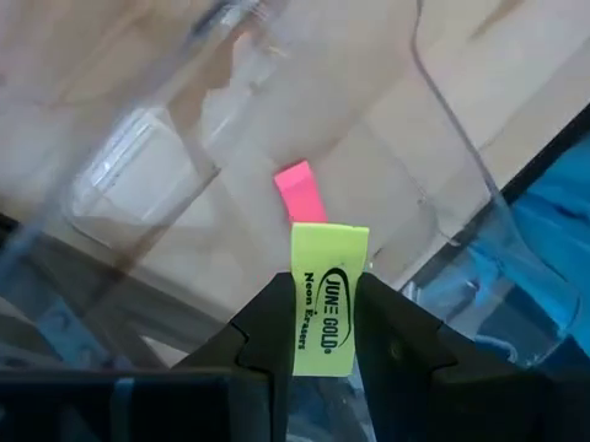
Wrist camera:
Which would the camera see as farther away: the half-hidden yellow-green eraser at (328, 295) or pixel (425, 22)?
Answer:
pixel (425, 22)
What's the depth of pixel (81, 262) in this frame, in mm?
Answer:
216 millimeters
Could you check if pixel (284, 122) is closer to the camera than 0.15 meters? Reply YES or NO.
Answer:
NO
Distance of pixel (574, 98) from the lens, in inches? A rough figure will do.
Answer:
12 inches
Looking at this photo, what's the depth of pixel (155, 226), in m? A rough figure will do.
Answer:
0.23 meters
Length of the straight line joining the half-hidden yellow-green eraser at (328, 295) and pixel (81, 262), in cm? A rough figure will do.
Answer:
17 centimeters
